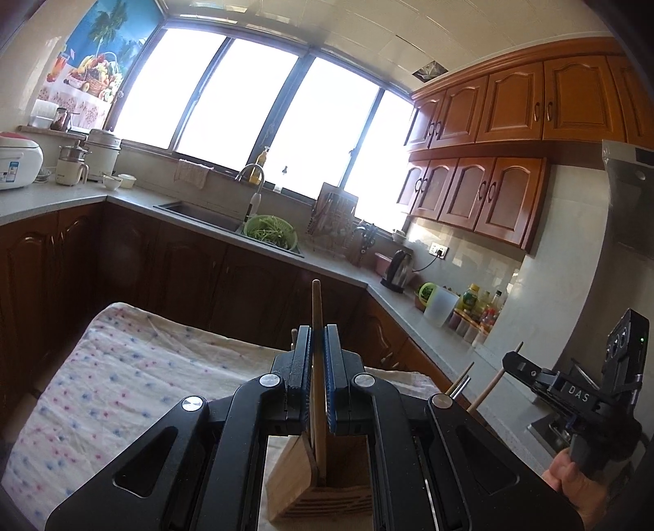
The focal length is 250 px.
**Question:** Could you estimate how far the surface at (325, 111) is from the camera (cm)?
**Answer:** I'd say 167.0 cm.

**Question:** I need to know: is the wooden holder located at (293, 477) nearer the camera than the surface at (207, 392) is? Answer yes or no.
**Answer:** Yes

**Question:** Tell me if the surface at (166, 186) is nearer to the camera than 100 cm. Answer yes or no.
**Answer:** No

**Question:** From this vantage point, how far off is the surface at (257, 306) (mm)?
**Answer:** Roughly 1218 mm from the viewpoint.

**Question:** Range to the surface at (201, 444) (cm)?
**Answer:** About 5.5 cm.

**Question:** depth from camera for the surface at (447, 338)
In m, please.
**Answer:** Maybe 0.881 m.

